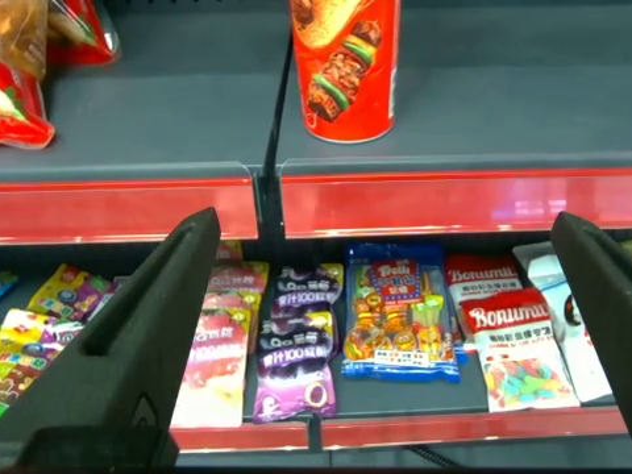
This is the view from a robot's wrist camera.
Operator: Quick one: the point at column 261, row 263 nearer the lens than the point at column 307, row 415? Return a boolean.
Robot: false
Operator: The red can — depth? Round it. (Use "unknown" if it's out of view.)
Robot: The camera sees the red can at a depth of 0.26 metres.
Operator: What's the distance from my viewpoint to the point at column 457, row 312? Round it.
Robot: The z-distance from the camera to the point at column 457, row 312 is 0.63 metres.
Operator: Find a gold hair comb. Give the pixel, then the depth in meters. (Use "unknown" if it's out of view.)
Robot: unknown
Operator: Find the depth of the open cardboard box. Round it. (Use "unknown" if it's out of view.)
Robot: unknown
